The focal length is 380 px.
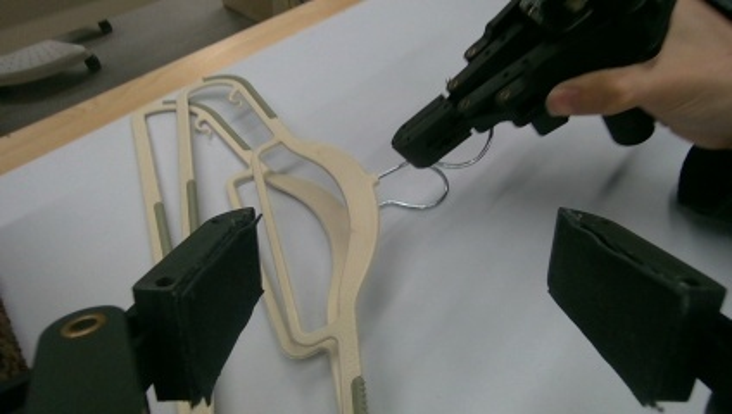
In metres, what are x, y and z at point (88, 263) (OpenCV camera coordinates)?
(-0.187, 0.038, 0.251)

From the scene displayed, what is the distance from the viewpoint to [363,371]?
0.201 meters

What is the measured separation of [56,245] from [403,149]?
0.821 ft

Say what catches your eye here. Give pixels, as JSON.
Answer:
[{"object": "wire hook", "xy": [448, 188]}]

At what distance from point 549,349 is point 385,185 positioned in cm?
15.1

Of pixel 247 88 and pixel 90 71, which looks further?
pixel 90 71

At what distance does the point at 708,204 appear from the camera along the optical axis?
24.6 centimetres

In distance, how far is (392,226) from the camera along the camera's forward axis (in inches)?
10.27

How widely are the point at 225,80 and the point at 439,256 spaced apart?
286mm

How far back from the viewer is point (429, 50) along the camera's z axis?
40.5 cm

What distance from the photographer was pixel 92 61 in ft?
5.059

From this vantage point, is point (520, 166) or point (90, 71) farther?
point (90, 71)

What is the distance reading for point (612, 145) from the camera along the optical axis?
0.303 meters

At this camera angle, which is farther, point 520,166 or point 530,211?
point 520,166

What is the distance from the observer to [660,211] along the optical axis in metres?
0.260

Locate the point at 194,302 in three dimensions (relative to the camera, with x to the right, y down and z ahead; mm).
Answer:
(-31, 17, 67)

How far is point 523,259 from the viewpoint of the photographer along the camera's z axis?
0.788 feet

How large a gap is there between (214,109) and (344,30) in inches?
7.38
